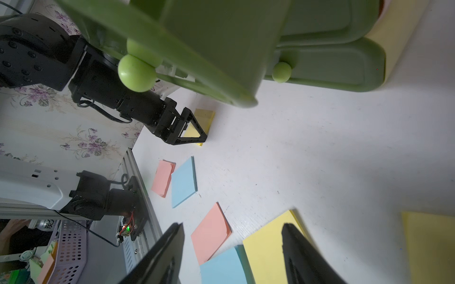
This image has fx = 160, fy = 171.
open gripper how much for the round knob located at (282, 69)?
0.023 m

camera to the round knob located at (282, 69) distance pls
0.200 m

